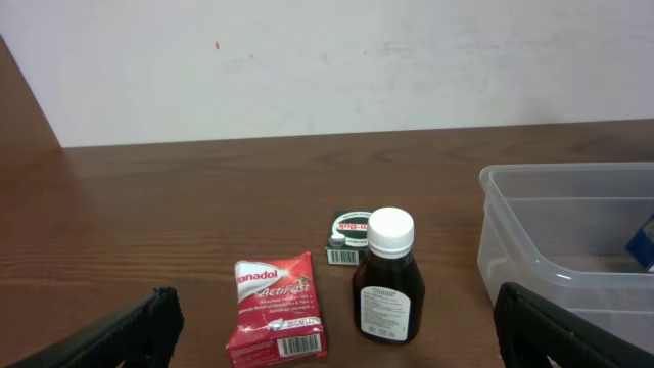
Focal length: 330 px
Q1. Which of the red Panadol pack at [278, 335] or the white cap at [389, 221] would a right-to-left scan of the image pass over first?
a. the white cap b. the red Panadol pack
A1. a

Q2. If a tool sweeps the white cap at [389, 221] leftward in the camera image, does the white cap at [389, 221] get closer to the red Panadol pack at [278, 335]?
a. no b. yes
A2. b

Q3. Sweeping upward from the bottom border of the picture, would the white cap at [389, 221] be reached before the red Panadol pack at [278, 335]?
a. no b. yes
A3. a

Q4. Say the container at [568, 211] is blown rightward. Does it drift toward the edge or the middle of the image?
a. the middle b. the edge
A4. b

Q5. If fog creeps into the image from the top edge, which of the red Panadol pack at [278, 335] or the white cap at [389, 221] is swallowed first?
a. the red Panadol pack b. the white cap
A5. b

